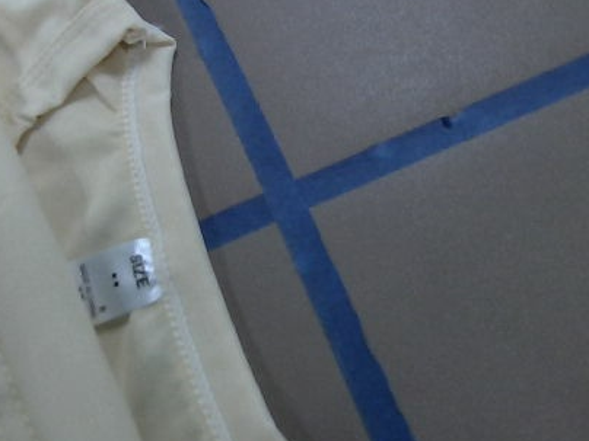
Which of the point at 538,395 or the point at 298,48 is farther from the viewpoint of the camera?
the point at 298,48

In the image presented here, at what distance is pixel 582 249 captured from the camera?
0.582 ft

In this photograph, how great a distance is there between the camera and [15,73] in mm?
223

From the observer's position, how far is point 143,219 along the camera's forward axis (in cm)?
19.5

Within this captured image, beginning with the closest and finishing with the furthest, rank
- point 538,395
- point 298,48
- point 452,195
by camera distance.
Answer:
1. point 538,395
2. point 452,195
3. point 298,48

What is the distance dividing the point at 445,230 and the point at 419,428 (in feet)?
0.168

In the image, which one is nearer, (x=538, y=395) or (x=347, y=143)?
(x=538, y=395)

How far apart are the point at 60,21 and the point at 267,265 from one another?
0.368ft

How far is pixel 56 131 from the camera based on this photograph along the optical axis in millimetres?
213

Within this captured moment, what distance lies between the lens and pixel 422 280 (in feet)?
0.590

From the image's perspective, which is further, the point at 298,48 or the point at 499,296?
the point at 298,48

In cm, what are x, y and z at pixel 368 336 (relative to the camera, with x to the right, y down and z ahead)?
(1.9, 3.0, 17.7)

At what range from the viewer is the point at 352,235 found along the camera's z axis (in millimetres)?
187

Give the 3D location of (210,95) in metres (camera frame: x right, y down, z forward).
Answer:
(-0.027, -0.040, 0.211)

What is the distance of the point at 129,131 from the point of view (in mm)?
206

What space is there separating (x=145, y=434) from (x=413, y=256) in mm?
84

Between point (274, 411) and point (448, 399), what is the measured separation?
0.140ft

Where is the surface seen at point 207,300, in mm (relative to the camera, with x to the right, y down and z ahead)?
(-24, 22, 184)

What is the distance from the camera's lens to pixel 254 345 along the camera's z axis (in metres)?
0.180

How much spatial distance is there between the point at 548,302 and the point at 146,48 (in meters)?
0.143

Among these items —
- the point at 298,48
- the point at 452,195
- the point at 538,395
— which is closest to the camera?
the point at 538,395

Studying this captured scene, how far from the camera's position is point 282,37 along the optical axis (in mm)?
215

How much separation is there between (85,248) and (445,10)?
13.2 cm
